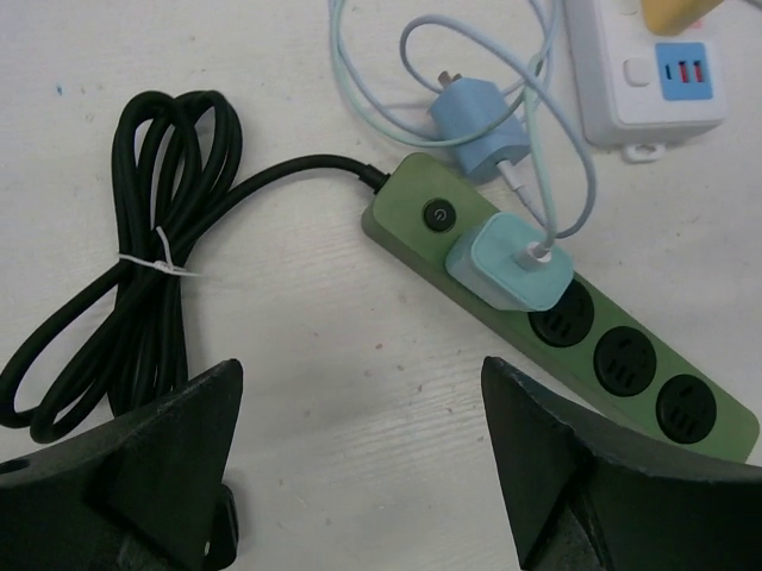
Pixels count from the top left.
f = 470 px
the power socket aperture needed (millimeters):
36
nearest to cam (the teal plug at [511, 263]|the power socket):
teal plug
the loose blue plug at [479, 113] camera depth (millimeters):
224
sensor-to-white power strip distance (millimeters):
252
